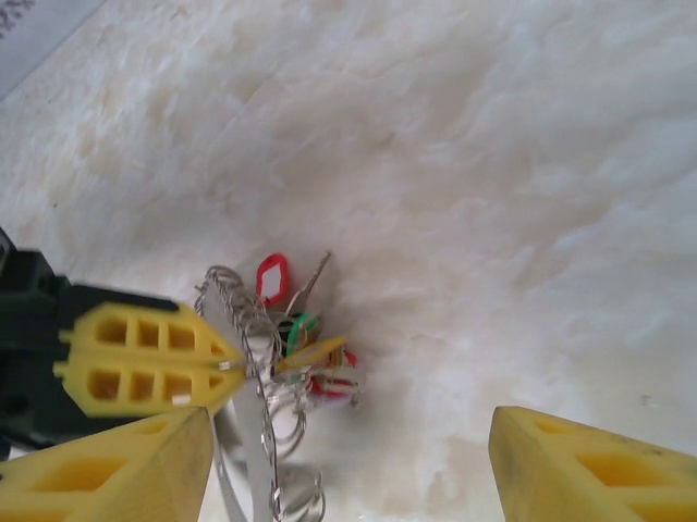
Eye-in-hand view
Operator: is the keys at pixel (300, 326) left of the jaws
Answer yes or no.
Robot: yes
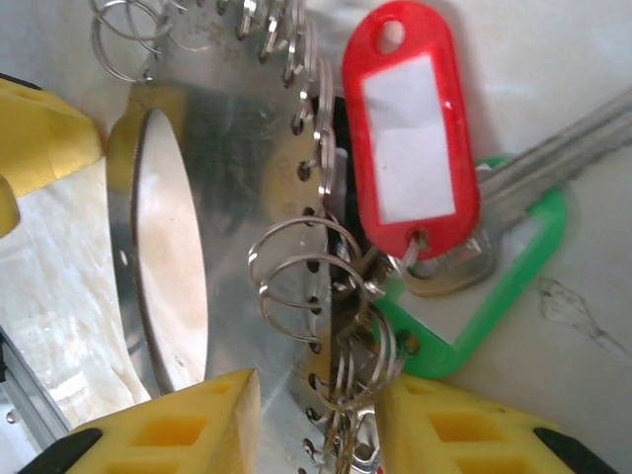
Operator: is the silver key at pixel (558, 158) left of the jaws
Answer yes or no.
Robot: no
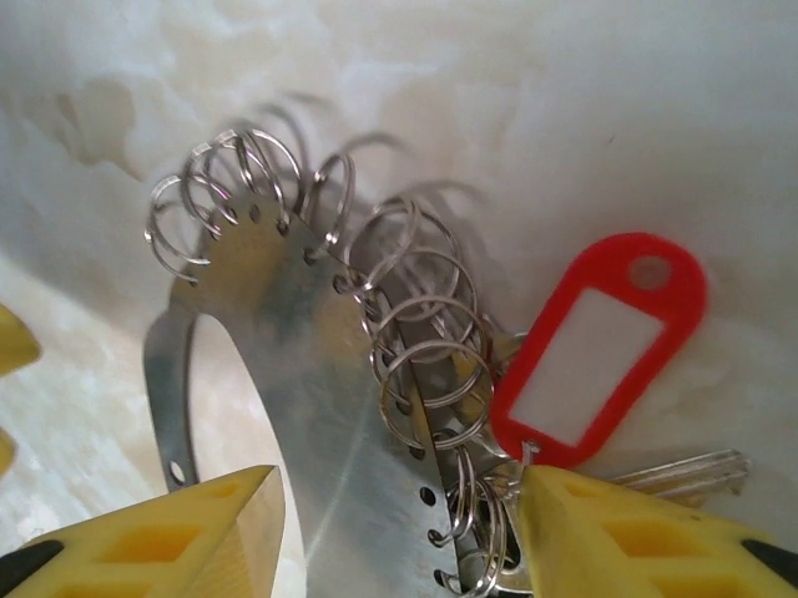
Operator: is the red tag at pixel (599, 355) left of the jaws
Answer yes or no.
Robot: no
